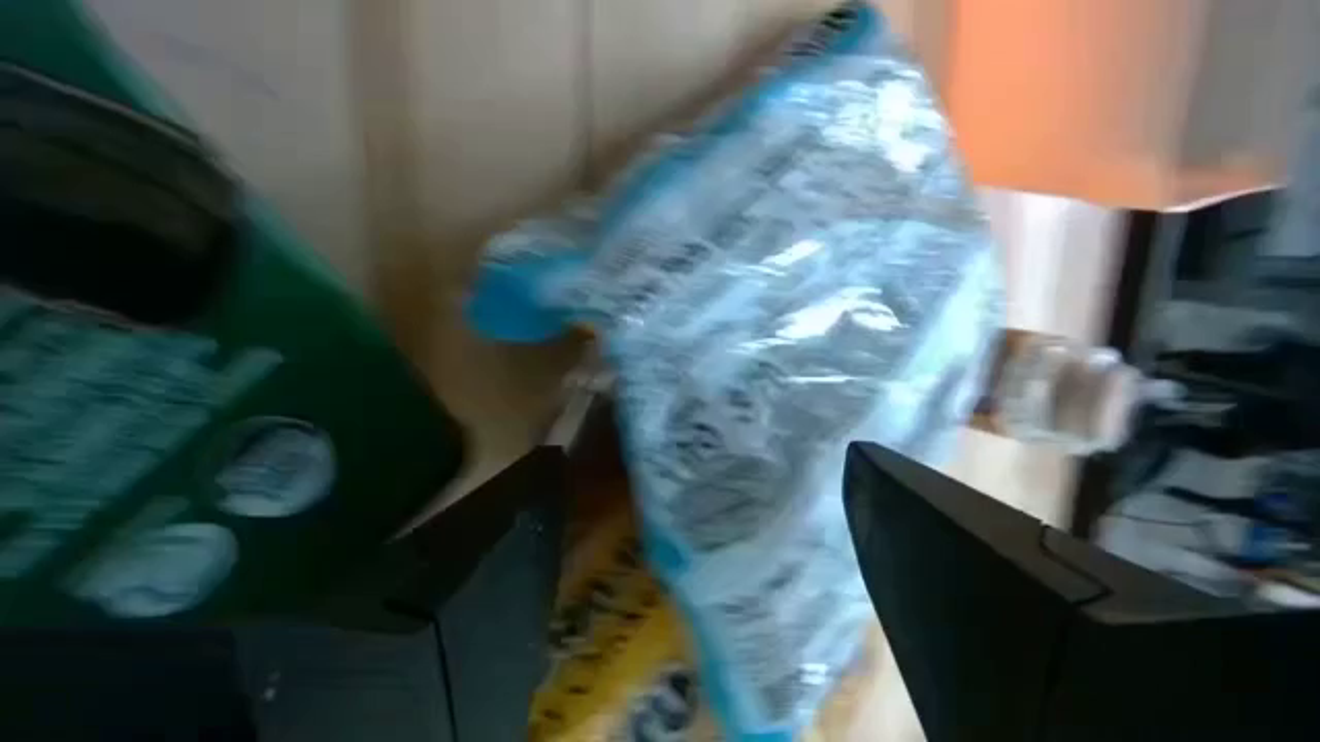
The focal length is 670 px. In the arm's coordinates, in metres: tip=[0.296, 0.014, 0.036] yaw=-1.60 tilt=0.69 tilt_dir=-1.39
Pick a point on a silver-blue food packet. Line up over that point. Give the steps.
Silver-blue food packet: pixel (795, 415)
Going straight down, the gripper lands at: (707, 471)
Offset right in the image ≈ 0.021 m
Offset up in the image ≈ 0.006 m
Image right, in the arm's axes = (cos(yaw), sin(yaw)) = (cos(-1.60), sin(-1.60)) = (-0.029, -1.000)
Image up, in the arm's axes = (-sin(yaw), cos(yaw)) = (1.000, -0.029)
Move = offset right * image right + offset up * image up = 0.021 * (-0.029, -1.000) + 0.006 * (1.000, -0.029) = (0.005, -0.021) m
Goal = tip + move = (0.296, 0.014) + (0.005, -0.021) = (0.301, -0.007) m
Distance to move = sqrt(0.005^2 + (-0.021)^2) = 0.022 m
Lined up already (within 0.02 m)? 0.022 >= 0.02, so no
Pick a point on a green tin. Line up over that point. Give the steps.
Green tin: pixel (176, 495)
Going straight down, the gripper lands at: (707, 471)
Offset right in the image ≈ -0.070 m
Offset up in the image ≈ 0.009 m, after correcting for the viewing angle (in raw pixels, the point is below the landing spot)
Image right, in the arm's axes = (cos(yaw), sin(yaw)) = (cos(-1.60), sin(-1.60)) = (-0.029, -1.000)
Image up, in the arm's axes = (-sin(yaw), cos(yaw)) = (1.000, -0.029)
Move = offset right * image right + offset up * image up = -0.070 * (-0.029, -1.000) + 0.009 * (1.000, -0.029) = (0.011, 0.070) m
Goal = tip + move = (0.296, 0.014) + (0.011, 0.070) = (0.307, 0.084) m
Distance to move = sqrt(0.011^2 + 0.070^2) = 0.071 m
Lined up already (within 0.02 m)? 0.071 >= 0.02, so no
